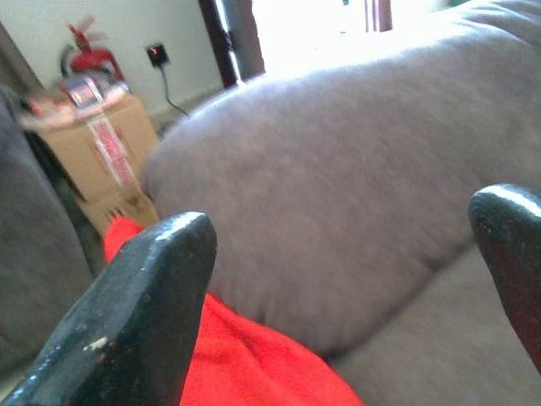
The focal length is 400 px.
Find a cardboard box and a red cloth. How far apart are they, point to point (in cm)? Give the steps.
Cardboard box: pixel (100, 151), depth ≈ 94.1 cm
Red cloth: pixel (256, 387), depth ≈ 26.7 cm
Gap across the image ≈ 53.0 cm
Depth gap = 94.1 - 26.7 = 67.4 cm
Distance = sqrt(gap across the image^2 + depth gap^2) = sqrt(53.0^2 + 67.4^2) = 85.7 cm
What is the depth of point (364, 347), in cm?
32.0
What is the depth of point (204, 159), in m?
0.324
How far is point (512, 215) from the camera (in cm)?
8.4
